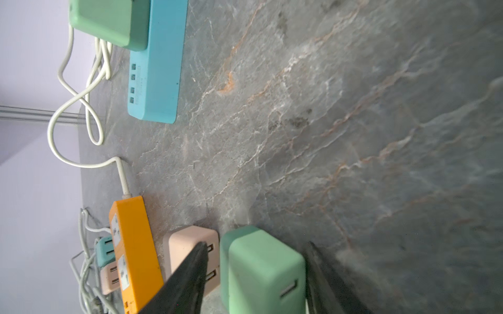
Query: What's the left-right, up-down, front-back correction to get the jaws on the light green adapter at <112, 20>?
Result: Left by 103 mm, up by 110 mm, forward by 98 mm.
